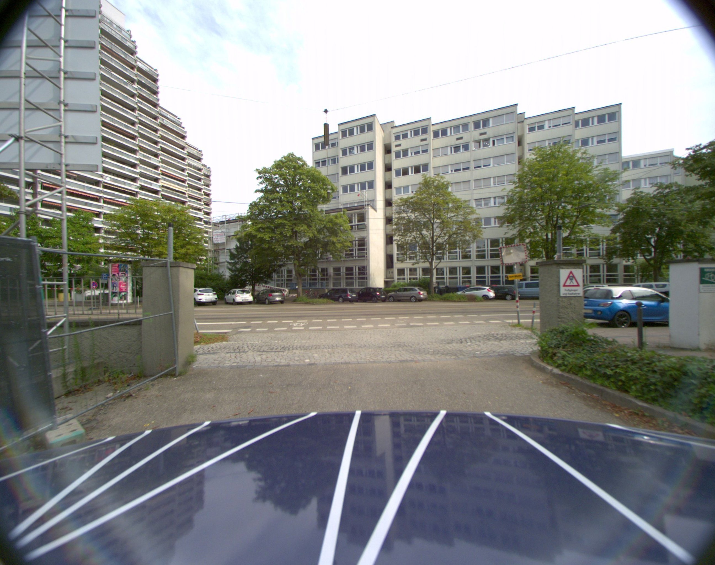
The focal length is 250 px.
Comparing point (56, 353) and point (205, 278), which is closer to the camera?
point (56, 353)

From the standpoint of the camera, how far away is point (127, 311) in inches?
168

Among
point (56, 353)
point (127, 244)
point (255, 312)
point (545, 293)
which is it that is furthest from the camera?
point (127, 244)

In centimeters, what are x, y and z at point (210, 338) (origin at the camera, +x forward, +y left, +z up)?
(799, 471, -168)

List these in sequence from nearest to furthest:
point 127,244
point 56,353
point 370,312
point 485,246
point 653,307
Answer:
point 56,353, point 653,307, point 370,312, point 127,244, point 485,246

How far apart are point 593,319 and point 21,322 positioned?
13.5 m

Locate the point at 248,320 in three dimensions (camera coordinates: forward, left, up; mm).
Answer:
(13023, 5749, -1824)

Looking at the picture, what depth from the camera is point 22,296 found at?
235 cm

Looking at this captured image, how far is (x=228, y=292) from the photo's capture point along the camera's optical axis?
28367 millimetres

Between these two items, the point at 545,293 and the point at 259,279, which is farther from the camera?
the point at 259,279

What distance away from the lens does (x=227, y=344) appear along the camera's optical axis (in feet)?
26.4

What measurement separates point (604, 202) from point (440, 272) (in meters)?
21.7

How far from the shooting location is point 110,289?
428 cm

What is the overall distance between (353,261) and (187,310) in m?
27.9

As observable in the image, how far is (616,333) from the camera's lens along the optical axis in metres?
7.95

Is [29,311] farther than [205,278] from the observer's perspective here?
No

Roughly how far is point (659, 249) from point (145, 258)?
2206 inches

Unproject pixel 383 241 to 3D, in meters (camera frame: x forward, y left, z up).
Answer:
(37.52, -3.59, 6.51)

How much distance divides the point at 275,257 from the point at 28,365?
25.2 metres

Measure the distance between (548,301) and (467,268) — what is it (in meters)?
35.2

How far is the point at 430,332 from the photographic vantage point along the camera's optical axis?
939 cm

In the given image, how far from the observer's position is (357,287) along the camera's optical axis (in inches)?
1261

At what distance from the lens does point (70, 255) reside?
108 ft
